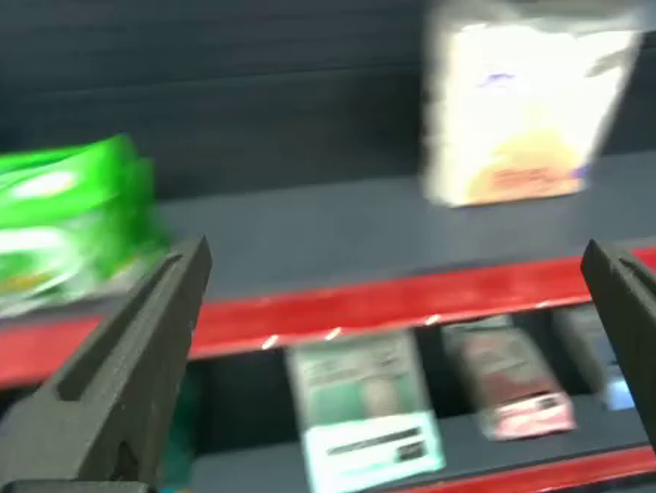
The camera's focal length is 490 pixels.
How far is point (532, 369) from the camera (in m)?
0.772
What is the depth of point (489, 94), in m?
0.372
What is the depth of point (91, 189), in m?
0.302
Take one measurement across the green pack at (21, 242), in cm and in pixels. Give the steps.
Real size ≈ 11.3 cm
Endpoints: (9, 155), (31, 311)
Size in the image = √((31 - 9)² + (311 - 155)²) = 158 px
